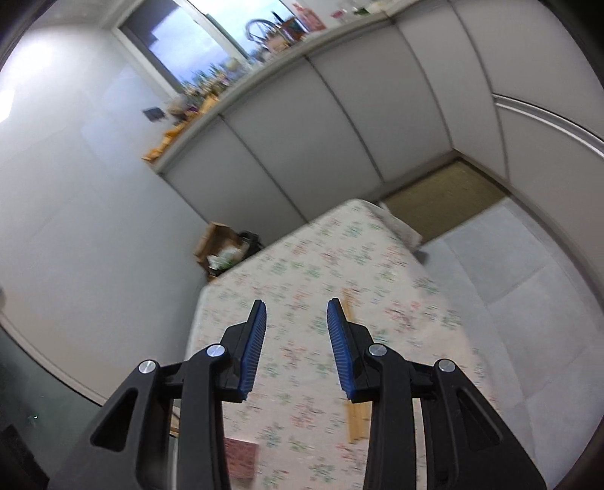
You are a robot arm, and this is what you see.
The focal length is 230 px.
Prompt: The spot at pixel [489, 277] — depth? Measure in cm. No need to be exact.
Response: 51 centimetres from the camera.

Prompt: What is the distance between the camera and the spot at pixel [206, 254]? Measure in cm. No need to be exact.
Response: I'd estimate 92 centimetres.

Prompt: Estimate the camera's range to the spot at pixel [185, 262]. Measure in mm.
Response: Close to 873 millimetres.

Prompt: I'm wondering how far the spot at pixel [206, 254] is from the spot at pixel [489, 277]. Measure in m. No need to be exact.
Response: Straight line: 1.03 metres.

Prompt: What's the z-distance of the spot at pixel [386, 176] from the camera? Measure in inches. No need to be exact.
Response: The spot at pixel [386, 176] sits about 38 inches away.

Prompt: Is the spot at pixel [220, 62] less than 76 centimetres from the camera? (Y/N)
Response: N.

